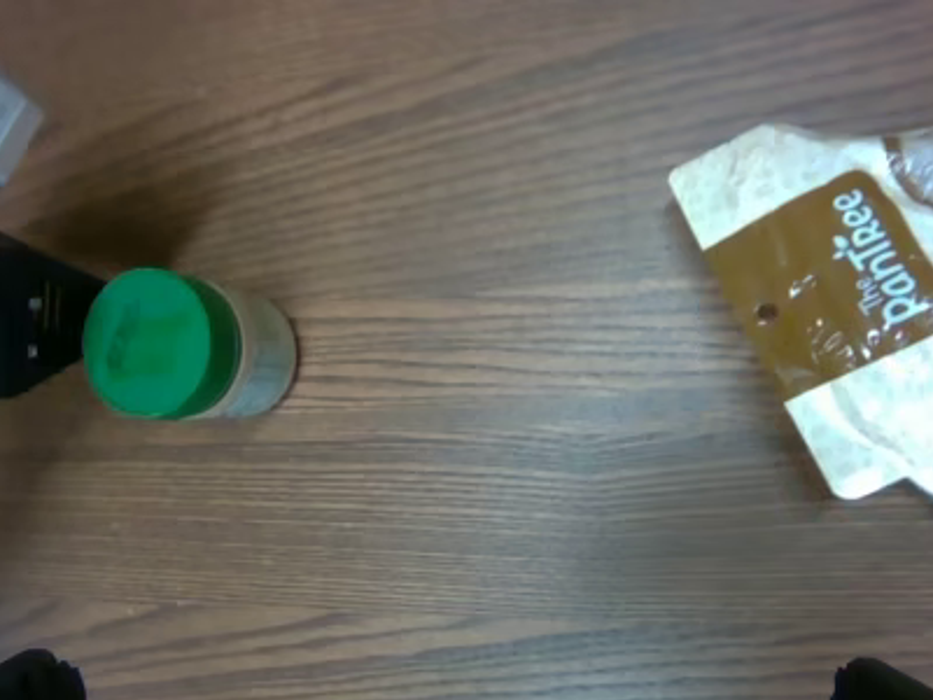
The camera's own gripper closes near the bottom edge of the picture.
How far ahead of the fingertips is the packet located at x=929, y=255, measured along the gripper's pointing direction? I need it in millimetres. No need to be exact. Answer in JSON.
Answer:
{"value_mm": 194}
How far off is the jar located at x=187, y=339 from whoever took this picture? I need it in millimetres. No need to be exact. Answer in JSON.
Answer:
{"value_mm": 325}
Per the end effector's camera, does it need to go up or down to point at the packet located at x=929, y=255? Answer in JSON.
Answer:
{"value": "up"}
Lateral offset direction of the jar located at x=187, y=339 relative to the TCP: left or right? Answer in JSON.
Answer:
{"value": "left"}
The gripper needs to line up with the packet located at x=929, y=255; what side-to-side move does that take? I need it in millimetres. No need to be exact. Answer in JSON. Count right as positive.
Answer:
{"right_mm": 161}
